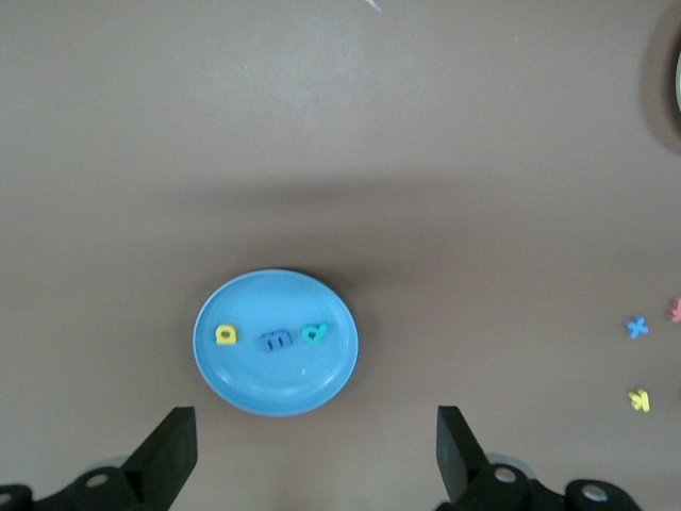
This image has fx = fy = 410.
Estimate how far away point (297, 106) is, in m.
0.438
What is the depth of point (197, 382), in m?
0.537
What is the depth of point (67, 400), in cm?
53.4
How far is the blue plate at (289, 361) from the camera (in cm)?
49.5
